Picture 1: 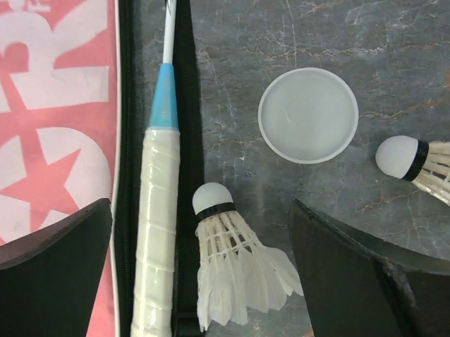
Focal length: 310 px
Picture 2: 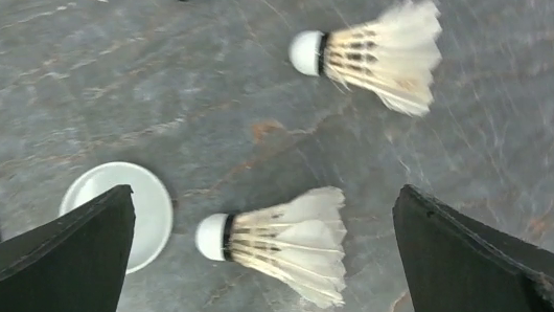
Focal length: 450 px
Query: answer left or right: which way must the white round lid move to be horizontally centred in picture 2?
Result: right
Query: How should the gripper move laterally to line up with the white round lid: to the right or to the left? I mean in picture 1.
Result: right
